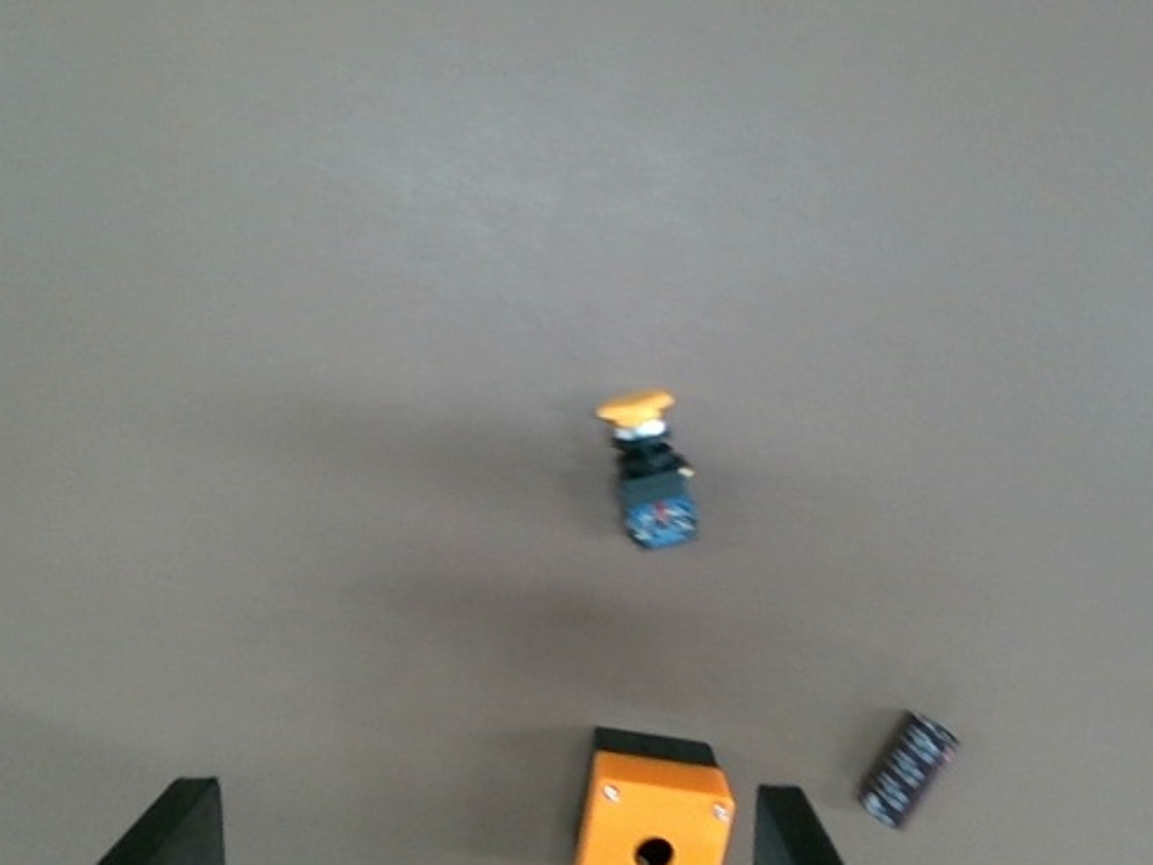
distance from the small dark cylinder at (910, 767) to the orange-yellow-capped button at (652, 821): 6.1 in
max dimension of the small dark cylinder: 2.6 in
the small dark cylinder camera range: 20.1 in
